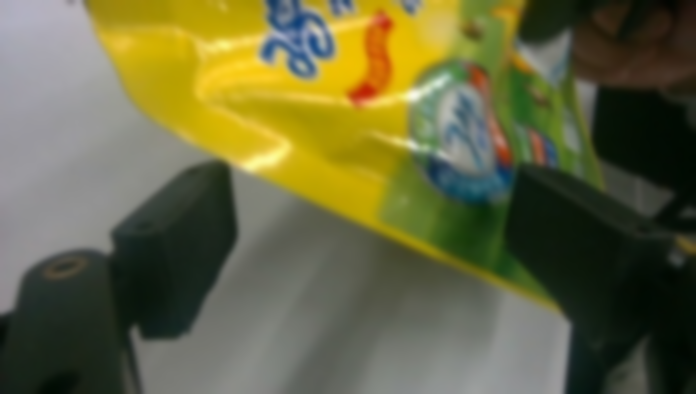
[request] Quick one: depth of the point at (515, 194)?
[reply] 9.1 centimetres
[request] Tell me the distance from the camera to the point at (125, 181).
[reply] 15.5 centimetres
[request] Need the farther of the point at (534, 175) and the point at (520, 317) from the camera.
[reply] the point at (520, 317)
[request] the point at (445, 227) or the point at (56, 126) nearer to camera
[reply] the point at (445, 227)
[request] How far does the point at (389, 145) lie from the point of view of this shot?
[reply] 8.2 centimetres
